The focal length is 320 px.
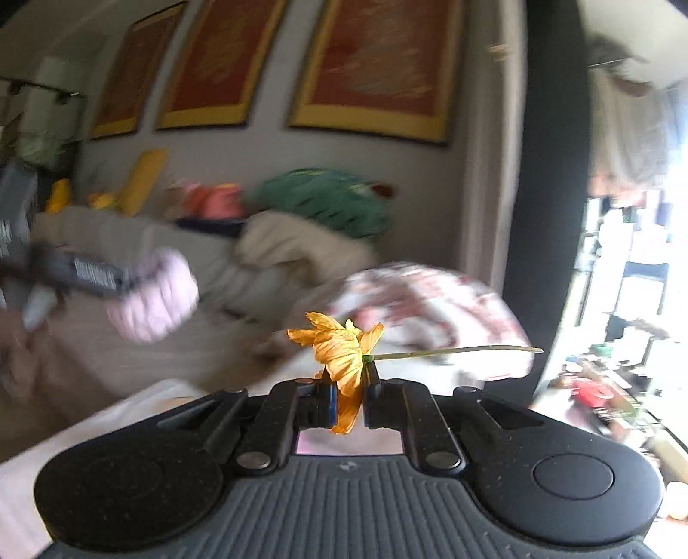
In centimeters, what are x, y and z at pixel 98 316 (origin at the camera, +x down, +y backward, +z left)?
(8.1, -79.9, 80.3)

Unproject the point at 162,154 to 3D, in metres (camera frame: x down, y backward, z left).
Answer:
(-0.743, -1.408, 1.008)

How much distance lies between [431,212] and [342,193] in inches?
14.02

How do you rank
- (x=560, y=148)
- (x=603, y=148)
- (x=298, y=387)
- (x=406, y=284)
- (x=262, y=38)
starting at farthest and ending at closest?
(x=262, y=38) > (x=603, y=148) > (x=560, y=148) > (x=406, y=284) > (x=298, y=387)

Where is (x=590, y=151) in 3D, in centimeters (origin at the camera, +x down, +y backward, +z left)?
(-42.9, -70.4, -74.3)

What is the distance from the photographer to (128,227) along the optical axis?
130.4cm

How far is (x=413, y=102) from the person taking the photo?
1117 millimetres

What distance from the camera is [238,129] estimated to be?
1.322 meters

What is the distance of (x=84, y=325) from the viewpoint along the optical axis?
2.371 feet

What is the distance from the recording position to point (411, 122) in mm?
1133

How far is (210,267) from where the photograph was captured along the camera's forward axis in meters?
1.156

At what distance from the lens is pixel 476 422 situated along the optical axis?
68 millimetres

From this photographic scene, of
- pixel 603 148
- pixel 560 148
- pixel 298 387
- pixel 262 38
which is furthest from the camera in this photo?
pixel 262 38

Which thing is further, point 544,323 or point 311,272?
point 311,272

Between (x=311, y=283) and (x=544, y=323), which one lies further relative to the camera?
(x=311, y=283)

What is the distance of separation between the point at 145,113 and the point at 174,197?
2.635ft

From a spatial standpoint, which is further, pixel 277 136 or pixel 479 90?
pixel 277 136

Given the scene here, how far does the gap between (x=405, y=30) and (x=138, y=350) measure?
1.591 meters

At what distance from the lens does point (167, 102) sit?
1418 mm

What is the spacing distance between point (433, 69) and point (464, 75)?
5.13 inches

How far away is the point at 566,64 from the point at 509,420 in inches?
46.49

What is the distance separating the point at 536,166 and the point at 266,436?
961mm

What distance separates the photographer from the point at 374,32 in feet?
3.623
